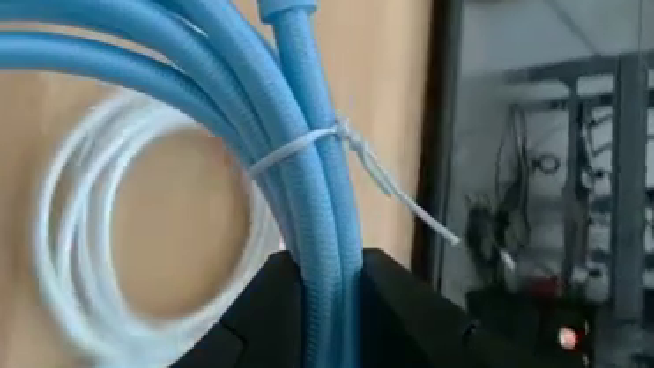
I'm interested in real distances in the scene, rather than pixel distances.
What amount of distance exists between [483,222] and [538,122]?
727 millimetres

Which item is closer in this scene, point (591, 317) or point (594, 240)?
point (591, 317)

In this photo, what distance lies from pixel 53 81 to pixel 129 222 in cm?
7.1

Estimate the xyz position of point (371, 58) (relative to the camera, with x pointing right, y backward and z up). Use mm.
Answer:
(30, -403, 89)

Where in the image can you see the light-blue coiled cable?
(18, 6)

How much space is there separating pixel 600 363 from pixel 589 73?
1.205m

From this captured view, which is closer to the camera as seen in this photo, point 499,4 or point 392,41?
point 392,41

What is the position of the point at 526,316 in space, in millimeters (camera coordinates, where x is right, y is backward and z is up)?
(795, -2379, -532)

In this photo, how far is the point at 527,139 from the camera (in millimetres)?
2883

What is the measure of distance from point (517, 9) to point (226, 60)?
2947mm

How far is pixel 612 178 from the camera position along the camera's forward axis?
2.592 metres

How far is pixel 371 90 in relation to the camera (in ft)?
1.324

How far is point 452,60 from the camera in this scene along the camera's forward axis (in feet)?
1.502

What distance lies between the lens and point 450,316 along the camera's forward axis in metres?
0.077

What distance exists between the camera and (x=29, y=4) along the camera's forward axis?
0.087 m

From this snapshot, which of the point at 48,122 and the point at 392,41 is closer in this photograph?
the point at 48,122

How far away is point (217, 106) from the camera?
3.88 inches

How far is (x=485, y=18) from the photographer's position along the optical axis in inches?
99.01
